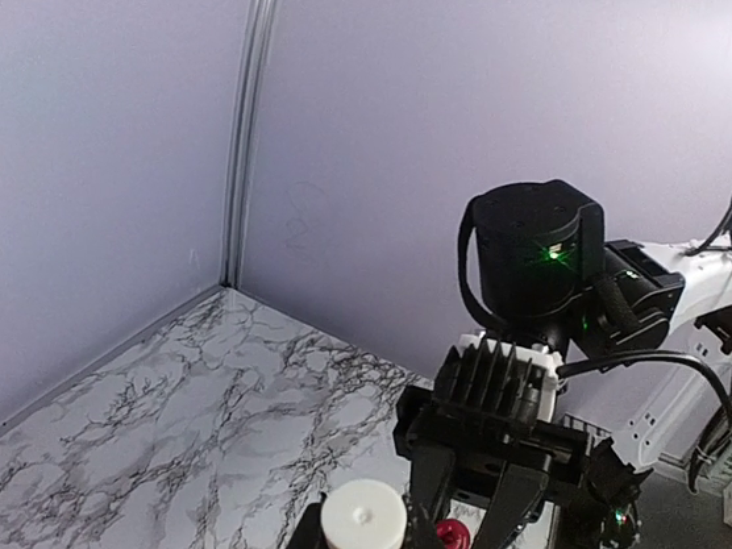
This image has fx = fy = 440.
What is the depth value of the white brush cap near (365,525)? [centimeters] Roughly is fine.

7

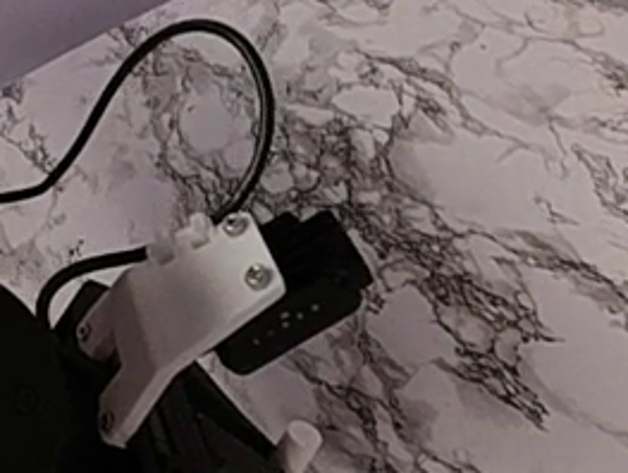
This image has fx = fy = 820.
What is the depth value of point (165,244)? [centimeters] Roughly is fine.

25

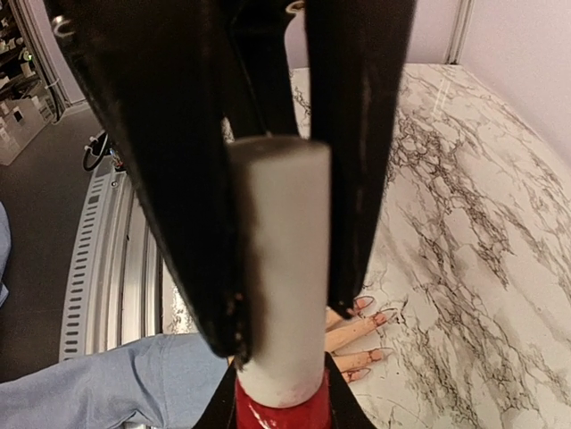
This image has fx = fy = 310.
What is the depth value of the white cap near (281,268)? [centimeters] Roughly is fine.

4

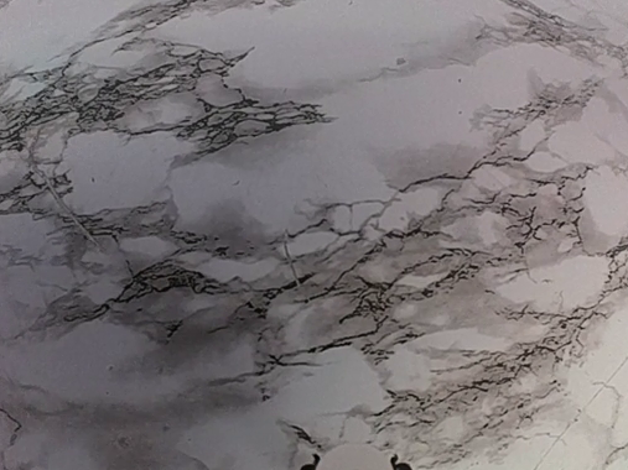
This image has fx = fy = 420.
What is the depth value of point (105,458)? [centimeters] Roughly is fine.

13

